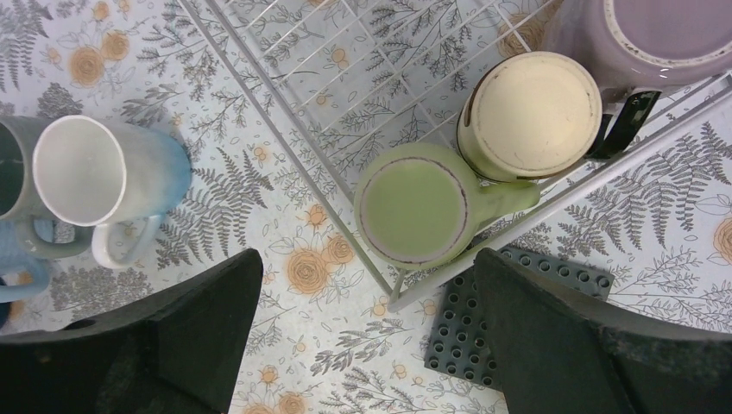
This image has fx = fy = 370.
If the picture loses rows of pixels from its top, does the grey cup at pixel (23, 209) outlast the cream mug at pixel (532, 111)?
Yes
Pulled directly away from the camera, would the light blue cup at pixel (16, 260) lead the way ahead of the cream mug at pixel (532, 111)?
Yes
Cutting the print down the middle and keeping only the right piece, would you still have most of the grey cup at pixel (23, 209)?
No
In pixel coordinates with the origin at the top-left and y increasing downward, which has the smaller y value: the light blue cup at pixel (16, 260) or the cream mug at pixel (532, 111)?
The cream mug
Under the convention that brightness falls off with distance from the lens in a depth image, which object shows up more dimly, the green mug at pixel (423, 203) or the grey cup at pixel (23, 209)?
The grey cup
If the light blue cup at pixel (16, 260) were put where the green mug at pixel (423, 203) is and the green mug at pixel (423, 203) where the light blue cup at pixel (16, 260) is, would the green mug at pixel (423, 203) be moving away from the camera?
Yes
